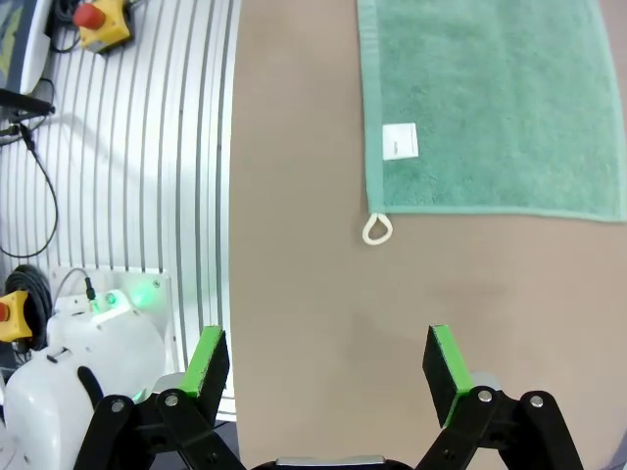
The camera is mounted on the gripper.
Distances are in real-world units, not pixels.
The Euclidean distance from pixel (470, 230) to pixel (560, 200) measures 11.7 centimeters.
Along the camera's viewing axis, pixel (544, 375) is 33.7 centimeters out.
Pixel (509, 211) sits 32.0 centimeters from the camera.
The range from the camera to pixel (560, 200) is 31.6 centimeters.
Of the pair pixel (332, 340) and pixel (53, 327), the one farther out is pixel (53, 327).
